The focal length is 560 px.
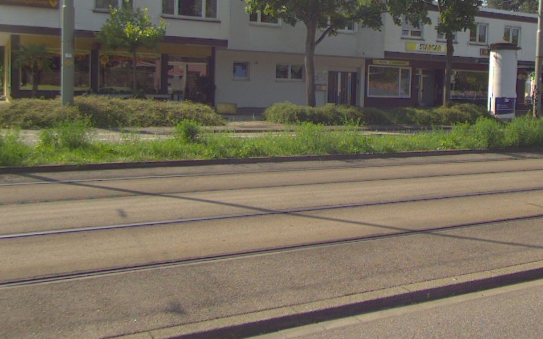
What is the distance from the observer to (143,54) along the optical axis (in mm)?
29178

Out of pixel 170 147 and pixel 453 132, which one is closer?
pixel 170 147

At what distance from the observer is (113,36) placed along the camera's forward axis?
2339 centimetres

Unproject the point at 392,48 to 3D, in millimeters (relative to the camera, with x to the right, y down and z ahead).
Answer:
(7474, -7153, 33711)

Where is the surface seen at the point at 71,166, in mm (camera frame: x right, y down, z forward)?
(-3360, -60, 9709)

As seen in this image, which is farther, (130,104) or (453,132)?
(130,104)

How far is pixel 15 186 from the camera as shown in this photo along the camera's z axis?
8.36 meters

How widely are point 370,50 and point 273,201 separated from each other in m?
26.9

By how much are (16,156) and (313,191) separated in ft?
16.9

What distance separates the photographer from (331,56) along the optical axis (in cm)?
3406

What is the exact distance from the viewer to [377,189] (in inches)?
345

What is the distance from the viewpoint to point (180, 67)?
3044cm

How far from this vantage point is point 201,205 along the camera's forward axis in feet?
24.1

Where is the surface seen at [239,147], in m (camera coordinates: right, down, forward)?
(-0.65, -0.44, 11.47)

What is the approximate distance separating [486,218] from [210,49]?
25.3 metres

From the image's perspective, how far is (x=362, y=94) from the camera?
35.6m

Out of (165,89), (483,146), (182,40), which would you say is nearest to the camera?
(483,146)

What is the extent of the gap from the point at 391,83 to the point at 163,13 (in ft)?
62.2

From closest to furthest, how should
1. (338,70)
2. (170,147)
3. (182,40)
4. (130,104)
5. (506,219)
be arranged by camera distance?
1. (506,219)
2. (170,147)
3. (130,104)
4. (182,40)
5. (338,70)

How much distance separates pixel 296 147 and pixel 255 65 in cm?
2063

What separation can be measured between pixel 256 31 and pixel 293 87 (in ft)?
15.8

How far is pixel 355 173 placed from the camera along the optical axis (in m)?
10.3

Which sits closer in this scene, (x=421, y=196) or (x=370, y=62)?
(x=421, y=196)
